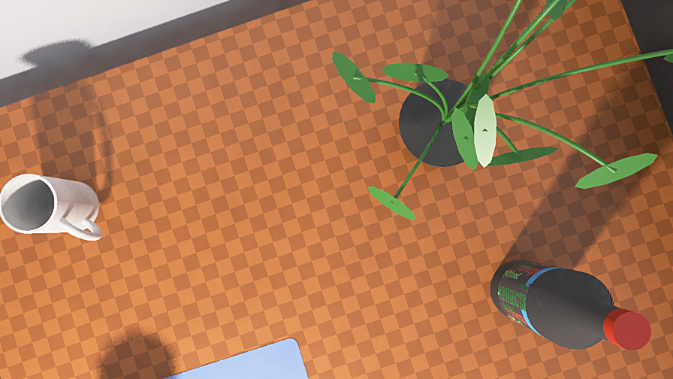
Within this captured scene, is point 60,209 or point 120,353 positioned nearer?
point 60,209

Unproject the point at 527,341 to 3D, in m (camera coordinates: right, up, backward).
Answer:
(0.245, -0.194, -0.767)

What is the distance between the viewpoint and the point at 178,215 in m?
0.782

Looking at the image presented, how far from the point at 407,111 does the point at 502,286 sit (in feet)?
0.778

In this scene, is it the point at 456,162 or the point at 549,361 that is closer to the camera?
the point at 456,162

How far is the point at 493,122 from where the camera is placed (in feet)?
1.521

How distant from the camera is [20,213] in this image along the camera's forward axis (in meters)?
0.708

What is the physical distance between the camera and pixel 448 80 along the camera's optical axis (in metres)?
0.694

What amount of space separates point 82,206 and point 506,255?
53.6 cm

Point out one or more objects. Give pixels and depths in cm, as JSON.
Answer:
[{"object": "mug", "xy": [37, 204], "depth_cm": 75.2}, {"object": "bottle", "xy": [565, 306], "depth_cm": 55.1}]

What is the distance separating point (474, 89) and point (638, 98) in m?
0.354

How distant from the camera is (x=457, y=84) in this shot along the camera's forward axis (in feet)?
2.277

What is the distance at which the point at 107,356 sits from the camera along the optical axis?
0.772 m

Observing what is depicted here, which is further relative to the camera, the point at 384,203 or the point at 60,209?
the point at 60,209

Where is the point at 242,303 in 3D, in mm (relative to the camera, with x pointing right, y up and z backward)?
(-121, -147, -774)

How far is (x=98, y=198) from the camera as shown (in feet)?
2.573

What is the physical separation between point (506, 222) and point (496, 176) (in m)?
0.061

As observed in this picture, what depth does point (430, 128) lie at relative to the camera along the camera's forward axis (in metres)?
0.691
